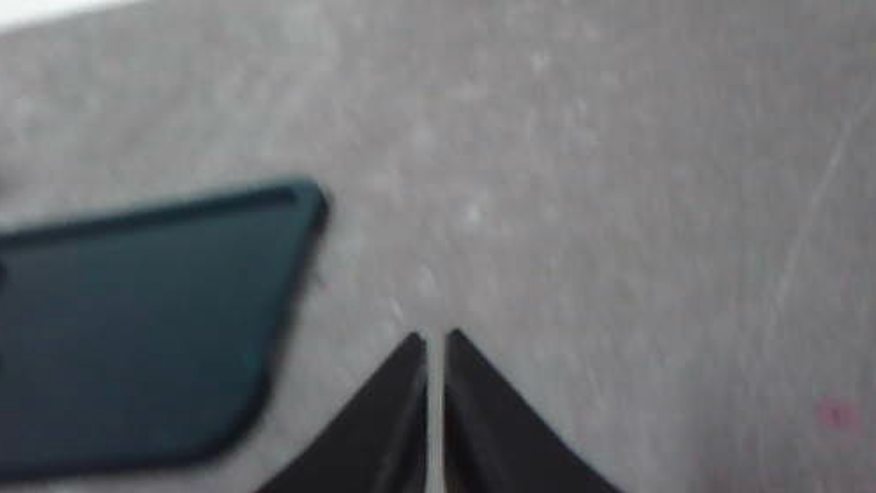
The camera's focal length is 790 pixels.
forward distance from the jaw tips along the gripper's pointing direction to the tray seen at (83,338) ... 20.0 cm
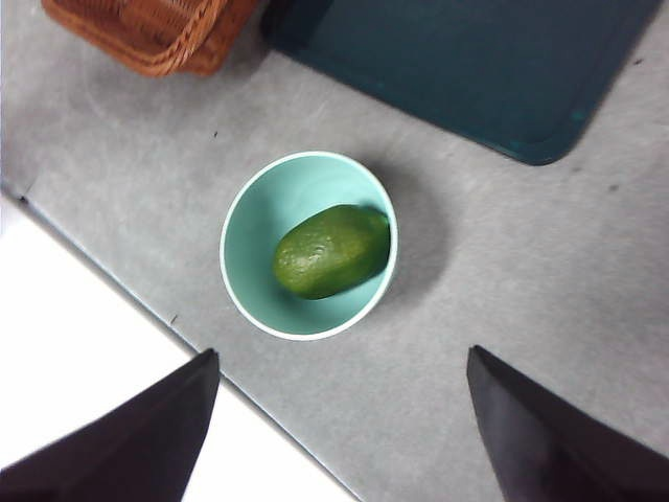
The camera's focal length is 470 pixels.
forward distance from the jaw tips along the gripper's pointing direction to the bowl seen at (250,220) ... 20.7 cm
